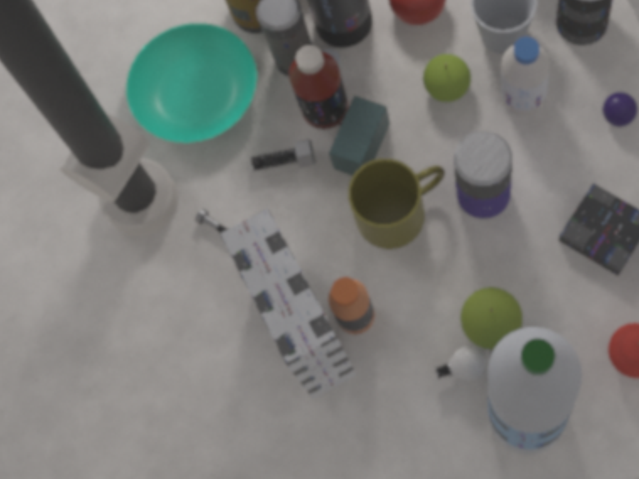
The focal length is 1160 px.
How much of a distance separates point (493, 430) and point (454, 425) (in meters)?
0.05

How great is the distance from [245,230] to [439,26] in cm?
43.6

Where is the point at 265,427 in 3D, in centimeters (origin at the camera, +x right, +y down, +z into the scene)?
(-6.1, 21.5, 134.2)

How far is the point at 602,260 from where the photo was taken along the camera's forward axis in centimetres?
132.3

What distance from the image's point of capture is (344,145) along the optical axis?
1377 mm

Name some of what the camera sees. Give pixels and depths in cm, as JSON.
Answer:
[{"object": "bowl", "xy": [191, 83], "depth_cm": 148.9}, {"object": "cup", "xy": [503, 10], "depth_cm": 145.1}, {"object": "can", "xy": [483, 174], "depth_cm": 127.1}, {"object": "bolt", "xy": [287, 157], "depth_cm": 141.8}]

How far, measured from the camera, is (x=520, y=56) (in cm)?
130.4

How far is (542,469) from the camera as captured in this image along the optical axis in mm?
1284

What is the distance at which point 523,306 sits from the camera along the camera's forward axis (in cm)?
134.3

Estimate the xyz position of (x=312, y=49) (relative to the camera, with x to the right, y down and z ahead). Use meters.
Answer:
(-0.008, -0.219, 1.328)

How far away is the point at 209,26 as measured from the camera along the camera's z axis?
1.48 m

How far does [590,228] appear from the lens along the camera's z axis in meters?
1.33

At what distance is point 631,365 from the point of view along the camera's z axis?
49.48 inches
